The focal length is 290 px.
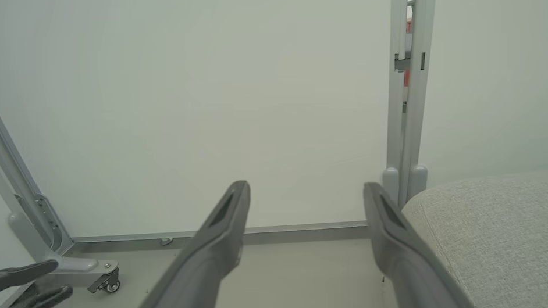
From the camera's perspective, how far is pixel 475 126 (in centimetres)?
58.6

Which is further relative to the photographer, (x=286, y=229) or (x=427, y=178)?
(x=286, y=229)

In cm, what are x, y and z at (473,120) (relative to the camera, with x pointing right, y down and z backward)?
(43.2, -7.5, -58.1)

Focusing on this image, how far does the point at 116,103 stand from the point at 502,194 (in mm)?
738

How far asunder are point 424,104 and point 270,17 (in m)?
0.364

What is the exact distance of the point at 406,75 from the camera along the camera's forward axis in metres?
0.573

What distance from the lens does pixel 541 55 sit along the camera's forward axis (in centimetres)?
51.1

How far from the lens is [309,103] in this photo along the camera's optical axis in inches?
24.33

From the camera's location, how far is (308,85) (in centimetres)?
60.3

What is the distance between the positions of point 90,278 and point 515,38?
109.9cm

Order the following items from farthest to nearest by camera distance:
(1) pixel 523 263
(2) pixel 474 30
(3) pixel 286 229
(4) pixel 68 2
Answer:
1. (3) pixel 286 229
2. (4) pixel 68 2
3. (2) pixel 474 30
4. (1) pixel 523 263

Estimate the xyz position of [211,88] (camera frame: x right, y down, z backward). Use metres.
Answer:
(-0.132, -0.140, -0.629)

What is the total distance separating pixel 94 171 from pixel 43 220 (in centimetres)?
22.7

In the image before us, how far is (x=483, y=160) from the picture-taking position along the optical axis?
613 mm

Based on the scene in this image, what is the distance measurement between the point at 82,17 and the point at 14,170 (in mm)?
433

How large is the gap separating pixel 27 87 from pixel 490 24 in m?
0.984

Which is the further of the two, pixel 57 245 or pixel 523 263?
pixel 57 245

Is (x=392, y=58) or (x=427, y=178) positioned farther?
(x=427, y=178)

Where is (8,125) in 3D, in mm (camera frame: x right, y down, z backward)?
(-638, -69, -713)

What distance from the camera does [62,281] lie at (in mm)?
756

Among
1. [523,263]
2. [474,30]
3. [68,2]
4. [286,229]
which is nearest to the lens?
[523,263]

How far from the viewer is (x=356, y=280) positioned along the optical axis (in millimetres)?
637

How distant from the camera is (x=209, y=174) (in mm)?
716
